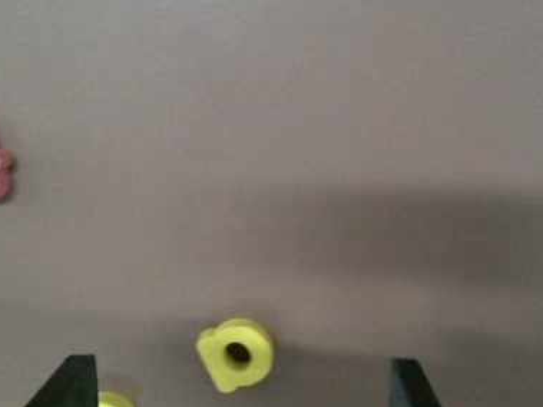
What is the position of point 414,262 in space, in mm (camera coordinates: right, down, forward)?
(52, 21, 202)

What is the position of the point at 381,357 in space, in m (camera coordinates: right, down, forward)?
(0.042, 0.058, 0.211)

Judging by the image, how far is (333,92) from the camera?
0.19 m

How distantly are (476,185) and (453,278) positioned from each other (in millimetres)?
35

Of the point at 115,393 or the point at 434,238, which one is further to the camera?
the point at 115,393

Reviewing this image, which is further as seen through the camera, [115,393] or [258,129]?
[115,393]

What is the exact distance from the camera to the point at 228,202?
0.20 m

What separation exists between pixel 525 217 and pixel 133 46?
0.15m

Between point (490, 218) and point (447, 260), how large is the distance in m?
0.02

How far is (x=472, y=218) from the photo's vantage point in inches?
7.71

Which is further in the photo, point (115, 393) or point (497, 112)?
point (115, 393)

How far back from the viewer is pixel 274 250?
20.6 cm

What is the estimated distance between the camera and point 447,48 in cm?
18.3

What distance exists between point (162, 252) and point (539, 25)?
15.5 centimetres

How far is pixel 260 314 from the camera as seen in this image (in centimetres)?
21.2

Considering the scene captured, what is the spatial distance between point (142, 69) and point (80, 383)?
0.11 meters

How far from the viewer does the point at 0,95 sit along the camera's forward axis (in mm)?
202

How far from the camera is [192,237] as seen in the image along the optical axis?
208mm

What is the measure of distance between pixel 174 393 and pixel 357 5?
0.16 m

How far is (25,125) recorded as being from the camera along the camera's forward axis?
0.668ft

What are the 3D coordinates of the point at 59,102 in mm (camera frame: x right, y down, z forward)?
(-77, -37, 200)
